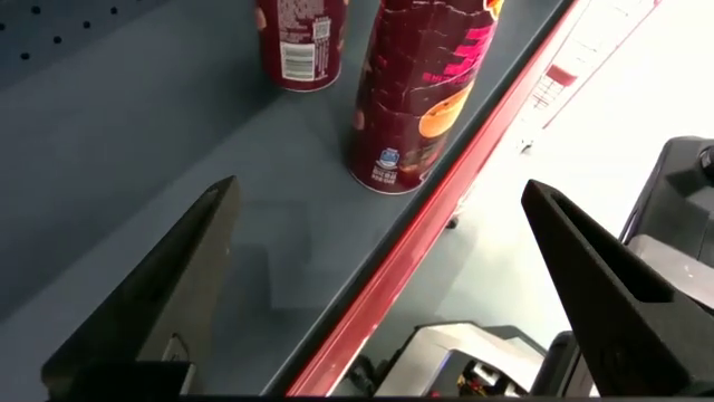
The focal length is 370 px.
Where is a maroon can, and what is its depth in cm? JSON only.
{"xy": [432, 34], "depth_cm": 15.6}
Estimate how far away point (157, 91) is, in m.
0.28
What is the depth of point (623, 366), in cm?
7.9
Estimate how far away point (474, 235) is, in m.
1.32
